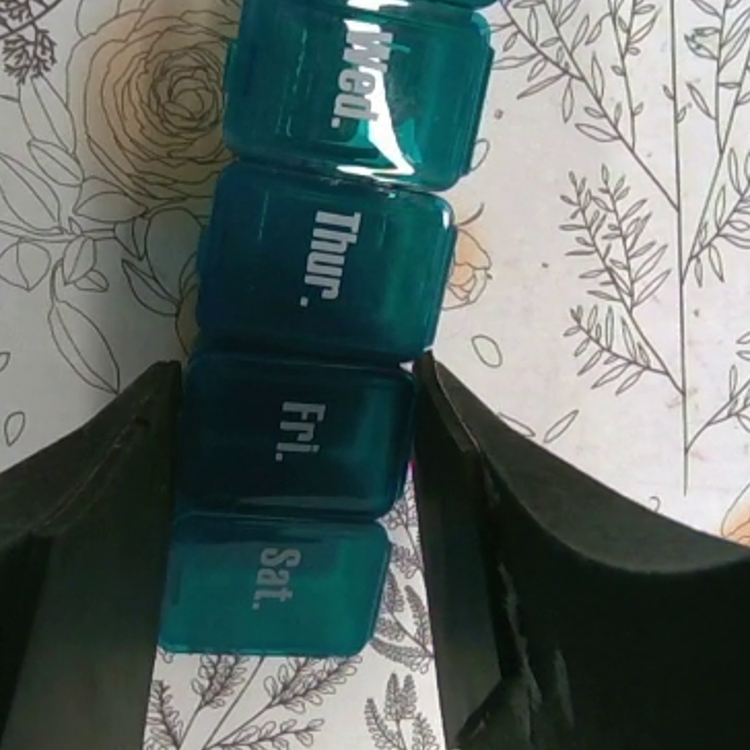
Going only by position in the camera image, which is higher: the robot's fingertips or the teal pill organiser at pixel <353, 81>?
the teal pill organiser at pixel <353, 81>

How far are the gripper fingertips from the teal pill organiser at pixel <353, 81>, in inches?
2.2 inches

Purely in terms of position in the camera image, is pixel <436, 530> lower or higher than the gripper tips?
lower

